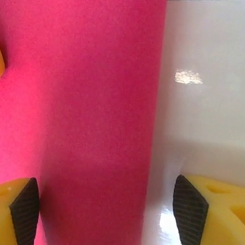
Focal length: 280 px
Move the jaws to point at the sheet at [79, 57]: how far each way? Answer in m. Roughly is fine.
Left 0.01m and up 0.04m.
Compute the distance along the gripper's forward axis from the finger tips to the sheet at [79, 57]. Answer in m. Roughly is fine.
Approximately 0.02m.
